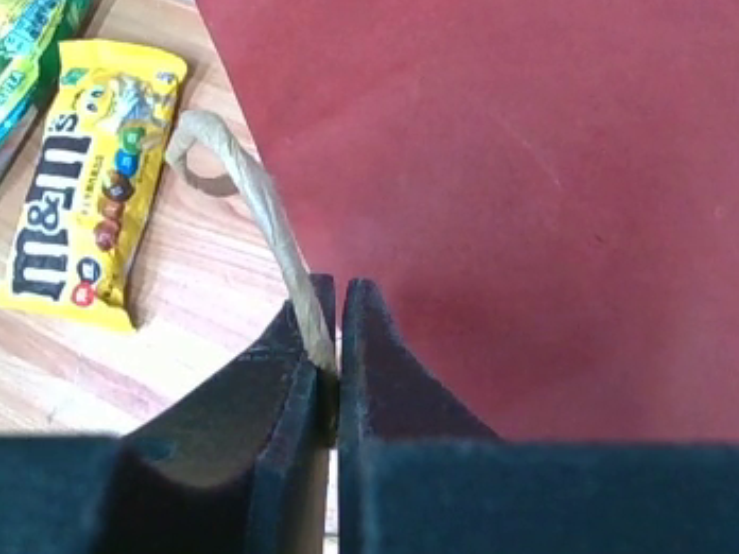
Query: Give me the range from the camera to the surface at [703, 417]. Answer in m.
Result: 0.163 metres
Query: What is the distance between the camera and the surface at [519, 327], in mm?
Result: 173 millimetres
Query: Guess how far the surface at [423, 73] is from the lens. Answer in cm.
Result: 18.5 centimetres
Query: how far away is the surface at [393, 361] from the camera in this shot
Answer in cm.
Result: 10.2 centimetres
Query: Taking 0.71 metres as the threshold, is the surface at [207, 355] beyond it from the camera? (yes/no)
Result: no
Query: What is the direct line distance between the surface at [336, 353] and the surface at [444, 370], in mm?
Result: 69 millimetres
